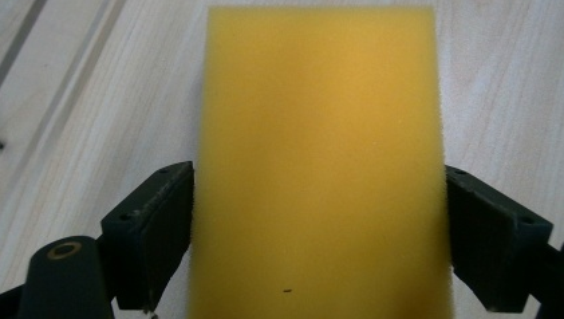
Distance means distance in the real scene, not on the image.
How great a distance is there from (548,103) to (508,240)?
8.8cm

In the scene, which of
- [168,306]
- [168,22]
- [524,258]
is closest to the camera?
[524,258]

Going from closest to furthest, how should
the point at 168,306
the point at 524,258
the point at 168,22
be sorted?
the point at 524,258 → the point at 168,306 → the point at 168,22

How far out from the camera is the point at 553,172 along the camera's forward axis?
0.366 feet

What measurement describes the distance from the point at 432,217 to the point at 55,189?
136 millimetres

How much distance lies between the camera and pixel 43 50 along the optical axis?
0.413 ft

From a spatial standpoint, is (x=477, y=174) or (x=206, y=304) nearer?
(x=206, y=304)

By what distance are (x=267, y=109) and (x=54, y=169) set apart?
97 mm

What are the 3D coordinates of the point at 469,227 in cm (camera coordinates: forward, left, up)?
(7.4, -4.8, -1.7)

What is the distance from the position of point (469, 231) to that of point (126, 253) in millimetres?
83

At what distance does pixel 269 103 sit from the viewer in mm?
83

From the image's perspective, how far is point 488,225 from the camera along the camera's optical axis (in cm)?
6.8

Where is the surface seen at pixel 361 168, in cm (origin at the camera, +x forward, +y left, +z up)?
(8.0, -2.2, -0.2)

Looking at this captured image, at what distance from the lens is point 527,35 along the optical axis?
121mm

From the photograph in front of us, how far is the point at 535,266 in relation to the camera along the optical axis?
2.47 inches

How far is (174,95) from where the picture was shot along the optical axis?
121 millimetres

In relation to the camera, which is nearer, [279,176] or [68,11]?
[279,176]

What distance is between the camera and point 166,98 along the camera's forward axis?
121 mm

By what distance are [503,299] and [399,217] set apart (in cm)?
2.8

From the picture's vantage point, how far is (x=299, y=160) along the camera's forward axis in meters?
0.08

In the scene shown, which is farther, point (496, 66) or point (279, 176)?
point (496, 66)

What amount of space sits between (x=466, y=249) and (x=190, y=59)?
11.9 cm

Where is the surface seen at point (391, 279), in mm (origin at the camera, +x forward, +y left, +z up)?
(76, -29, -31)
